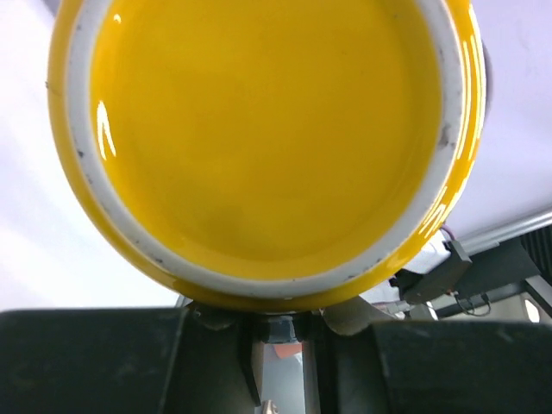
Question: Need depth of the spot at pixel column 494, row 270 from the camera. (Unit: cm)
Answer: I'd say 89.3 cm.

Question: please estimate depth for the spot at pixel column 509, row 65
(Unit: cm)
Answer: Around 64.9 cm.

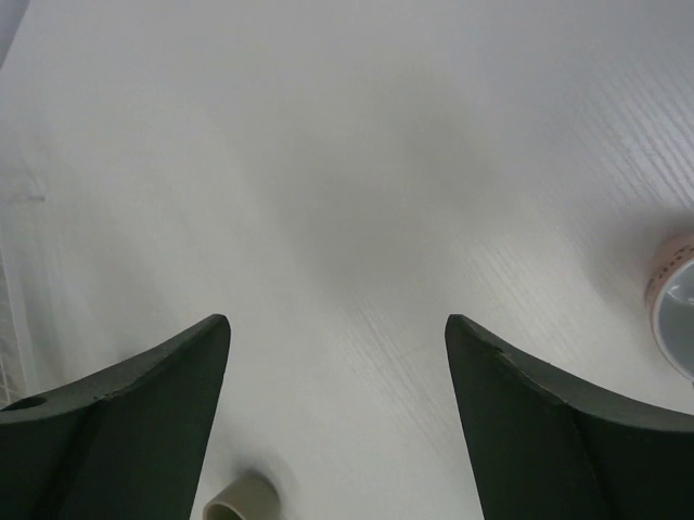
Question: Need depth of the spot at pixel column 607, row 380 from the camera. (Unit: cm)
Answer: I'd say 28.1 cm.

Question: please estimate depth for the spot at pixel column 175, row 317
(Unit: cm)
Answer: Around 46.0 cm.

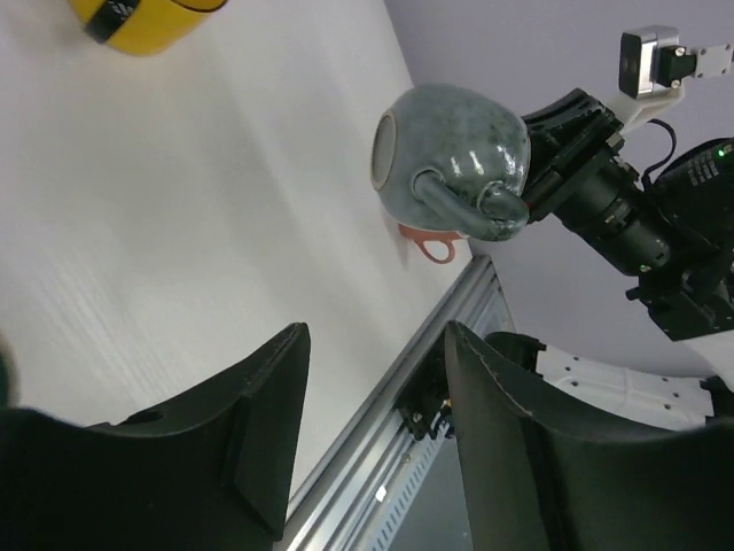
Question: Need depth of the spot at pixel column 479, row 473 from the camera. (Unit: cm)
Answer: I'd say 10.0 cm.

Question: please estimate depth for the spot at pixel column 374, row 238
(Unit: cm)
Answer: Around 58.3 cm.

